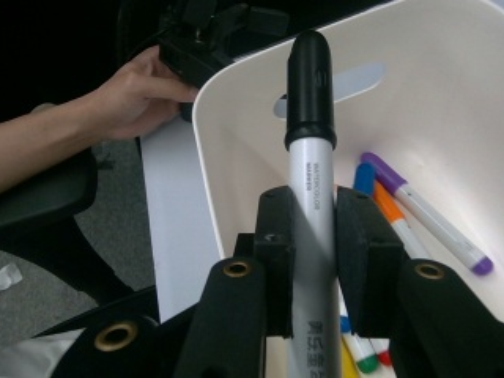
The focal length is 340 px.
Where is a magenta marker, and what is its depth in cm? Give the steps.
Position in the image: (463, 248)
Opposite edges: (363, 154), (488, 272)
Apparent size = √((488 - 363)² + (272 - 154)²) = 172 px
Actual size ≈ 13.2 cm
Distance from the camera = focal length × actual size / apparent size = 340 × 13.2 / 172 = 26.1 cm
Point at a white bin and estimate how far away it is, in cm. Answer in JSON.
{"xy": [481, 114], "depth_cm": 23.3}
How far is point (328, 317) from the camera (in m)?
0.082
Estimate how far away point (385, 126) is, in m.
0.290
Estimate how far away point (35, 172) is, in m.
0.341
